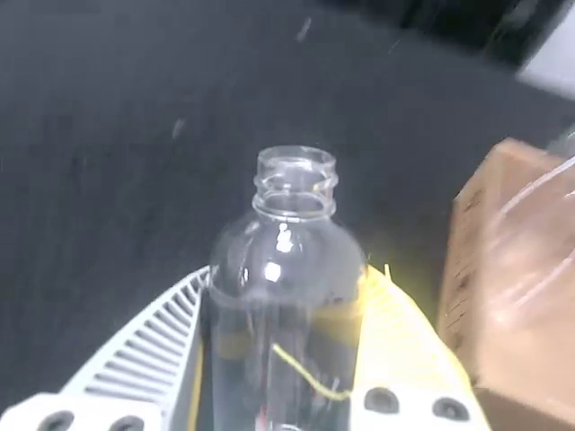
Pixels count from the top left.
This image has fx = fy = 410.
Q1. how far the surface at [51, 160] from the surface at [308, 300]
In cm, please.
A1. 23.3 cm

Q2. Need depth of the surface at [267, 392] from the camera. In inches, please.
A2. 4.0 in

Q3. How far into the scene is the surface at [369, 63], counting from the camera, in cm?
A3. 36.9 cm

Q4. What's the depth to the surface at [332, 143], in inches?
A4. 12.0 in

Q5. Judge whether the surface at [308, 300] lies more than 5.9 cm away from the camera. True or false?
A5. True

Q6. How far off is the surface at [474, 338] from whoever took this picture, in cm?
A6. 18.5 cm

